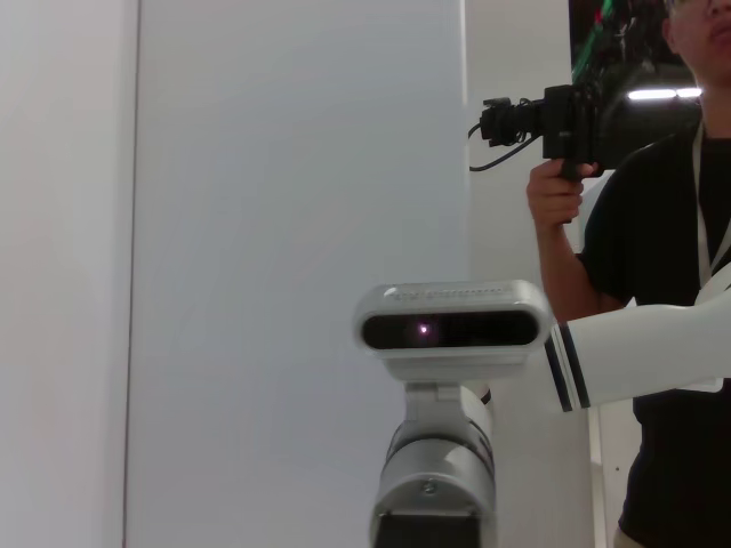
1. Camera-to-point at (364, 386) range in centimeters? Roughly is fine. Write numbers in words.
Seventy-five centimetres
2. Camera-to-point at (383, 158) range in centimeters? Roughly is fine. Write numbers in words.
Seventy-seven centimetres
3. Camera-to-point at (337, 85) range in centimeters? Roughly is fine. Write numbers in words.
Seventy-nine centimetres
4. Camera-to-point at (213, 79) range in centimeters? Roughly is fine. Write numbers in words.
Eighty-two centimetres
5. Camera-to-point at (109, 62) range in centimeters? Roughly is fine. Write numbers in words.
Seventy-eight centimetres
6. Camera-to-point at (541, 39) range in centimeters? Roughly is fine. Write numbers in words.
One hundred seventy-six centimetres
